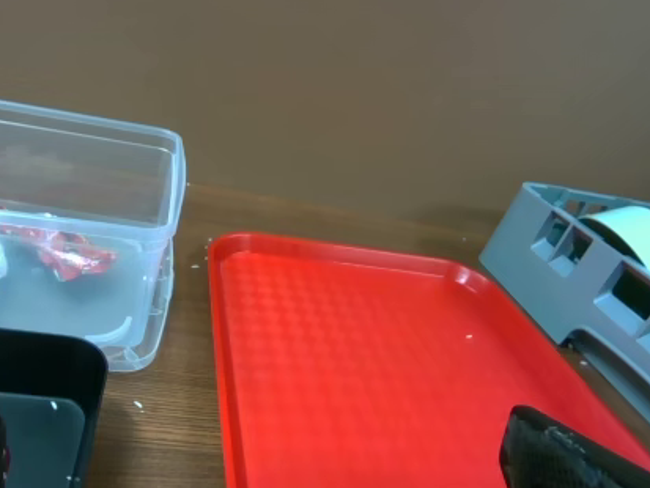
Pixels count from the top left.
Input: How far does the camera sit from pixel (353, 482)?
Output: 0.299 m
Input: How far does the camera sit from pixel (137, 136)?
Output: 0.411 m
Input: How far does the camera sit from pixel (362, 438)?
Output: 0.330 m
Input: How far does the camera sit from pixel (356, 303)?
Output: 0.469 m
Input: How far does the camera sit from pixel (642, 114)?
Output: 0.680 m
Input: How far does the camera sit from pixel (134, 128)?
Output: 0.409 m
